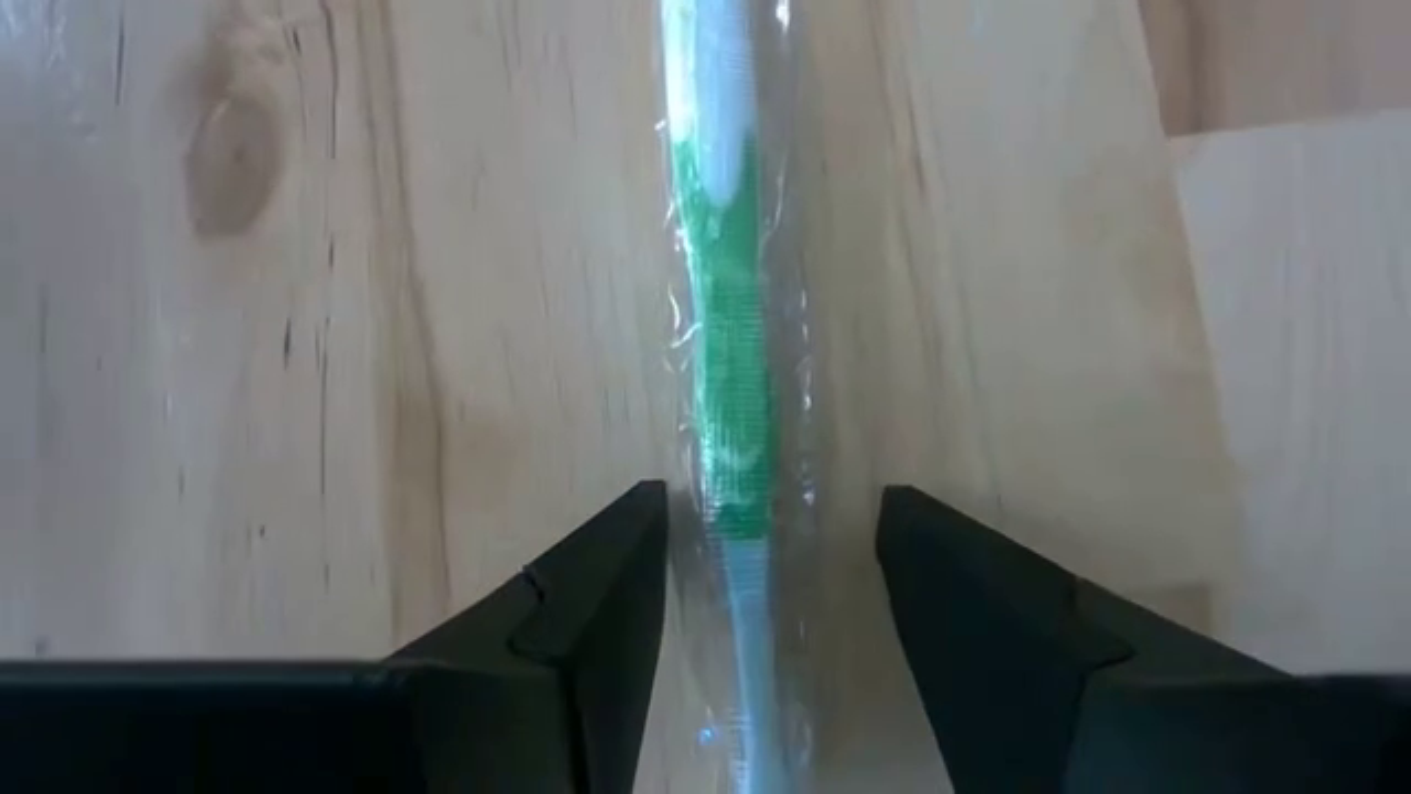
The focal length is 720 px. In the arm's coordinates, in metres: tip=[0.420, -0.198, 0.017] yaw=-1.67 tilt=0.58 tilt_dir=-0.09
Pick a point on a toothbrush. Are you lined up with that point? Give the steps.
Toothbrush: pixel (693, 100)
Where the gripper would land: (776, 527)
Gap right in the picture ≈ -0.013 m
Gap up in the picture ≈ 0.067 m
Picture right, in the arm's axes = (cos(yaw), sin(yaw)) = (cos(-1.67), sin(-1.67)) = (-0.099, -0.995)
Picture up, in the arm's axes = (-sin(yaw), cos(yaw)) = (0.995, -0.099)
Move = gap right × picture right + gap up × picture up = -0.013 × (-0.099, -0.995) + 0.067 × (0.995, -0.099) = (0.068, 0.006) m
Goal = tip + move = (0.420, -0.198) + (0.068, 0.006) = (0.488, -0.192) m
Length of the move = √(0.068² + 0.006²) = 0.068 m
Lined up (within 0.02 m)? 0.068 ≥ 0.02, so no
